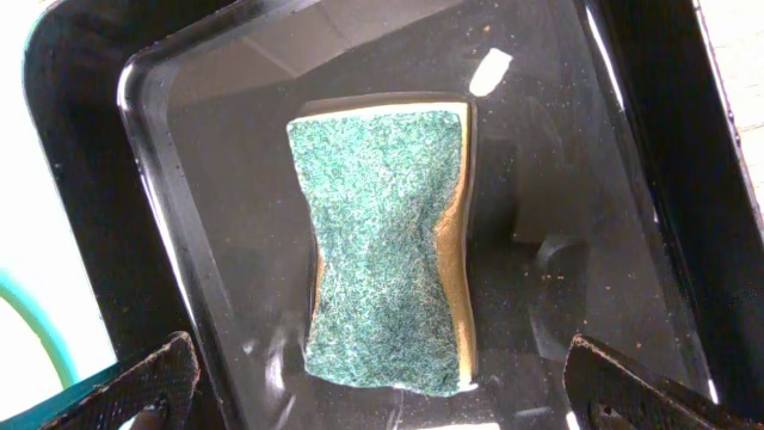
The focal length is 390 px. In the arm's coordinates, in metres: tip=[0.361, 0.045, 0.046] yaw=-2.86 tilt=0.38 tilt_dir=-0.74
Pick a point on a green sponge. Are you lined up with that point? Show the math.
Green sponge: pixel (388, 244)
Going straight down, the gripper lands at: (395, 315)
Gap right in the picture ≈ -0.003 m
Gap up in the picture ≈ 0.023 m
Picture right, in the arm's axes = (cos(yaw), sin(yaw)) = (cos(-2.86), sin(-2.86)) = (-0.961, -0.278)
Picture up, in the arm's axes = (-sin(yaw), cos(yaw)) = (0.278, -0.961)
Move = gap right × picture right + gap up × picture up = -0.003 × (-0.961, -0.278) + 0.023 × (0.278, -0.961) = (0.009, -0.021) m
Goal = tip + move = (0.361, 0.045) + (0.009, -0.021) = (0.370, 0.024) m
Distance to move = √(0.009² + (-0.021)²) = 0.023 m
Lined up (within 0.02 m)? 0.023 ≥ 0.02, so no
